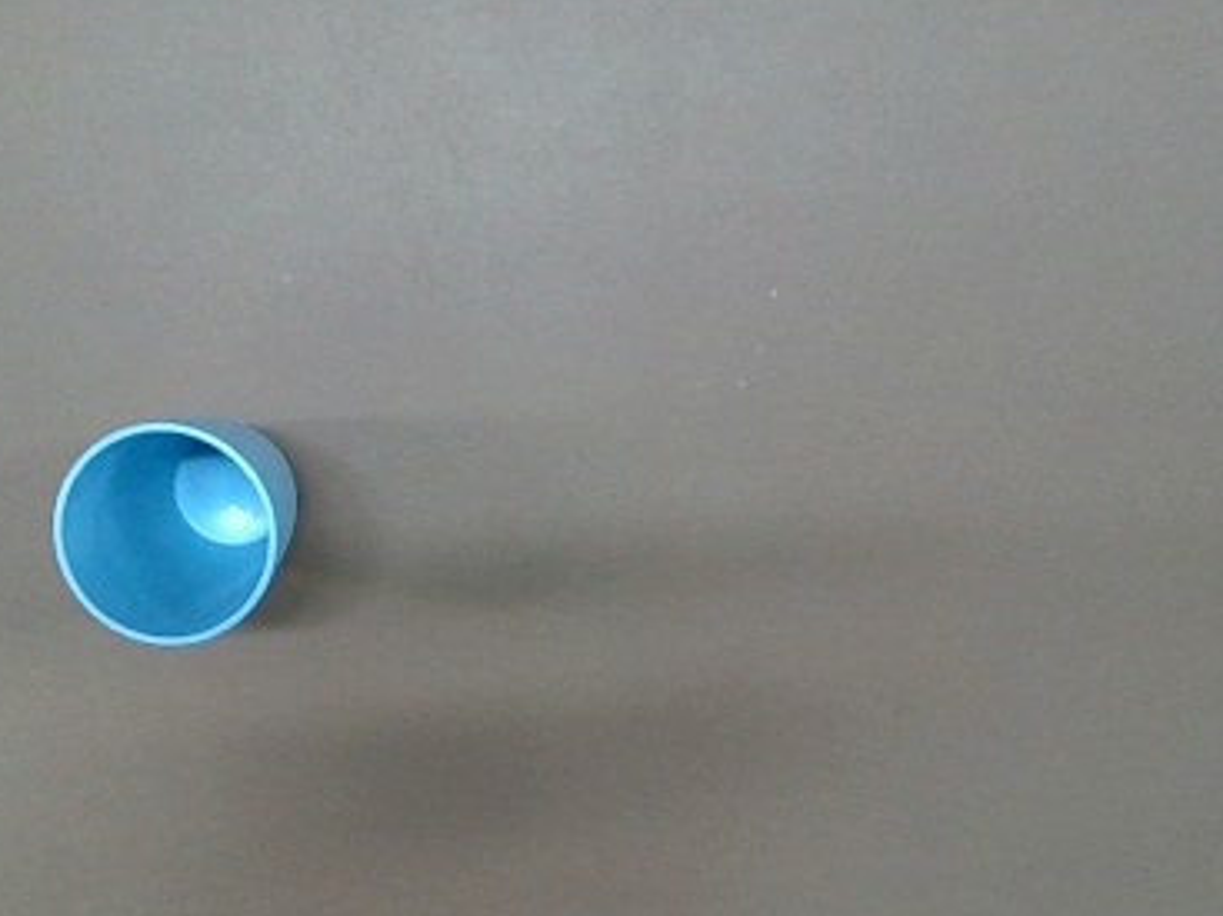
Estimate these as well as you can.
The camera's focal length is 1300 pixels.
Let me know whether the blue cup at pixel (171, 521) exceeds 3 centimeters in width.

Yep.

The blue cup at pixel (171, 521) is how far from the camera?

54.4 centimeters.

